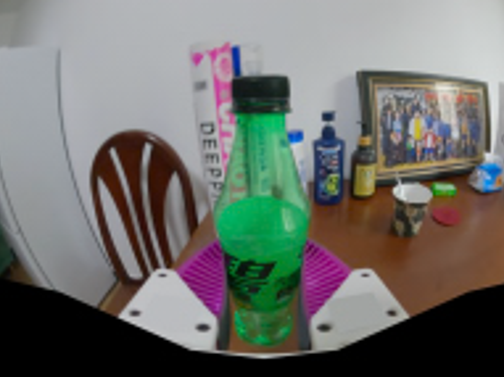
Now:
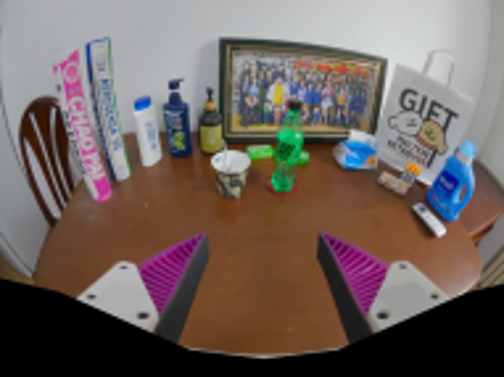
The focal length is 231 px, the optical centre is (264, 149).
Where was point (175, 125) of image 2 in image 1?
[330, 164]
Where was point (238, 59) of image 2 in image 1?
[378, 93]
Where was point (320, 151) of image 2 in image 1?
[457, 183]
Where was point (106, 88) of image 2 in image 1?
hidden
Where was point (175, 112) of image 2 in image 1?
[330, 148]
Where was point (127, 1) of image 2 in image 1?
[245, 30]
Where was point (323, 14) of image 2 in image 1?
[434, 46]
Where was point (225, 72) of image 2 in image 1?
[370, 107]
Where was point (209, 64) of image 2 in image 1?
[346, 102]
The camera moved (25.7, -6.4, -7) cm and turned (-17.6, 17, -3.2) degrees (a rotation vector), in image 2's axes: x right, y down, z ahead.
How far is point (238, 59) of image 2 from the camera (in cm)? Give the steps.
In image 1: (378, 93)
Lens distortion: too large to triangulate
Estimated depth ~ 69.8 cm
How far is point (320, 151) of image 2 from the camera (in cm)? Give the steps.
In image 1: (457, 183)
Lens distortion: too large to triangulate
Estimated depth ~ 80.7 cm
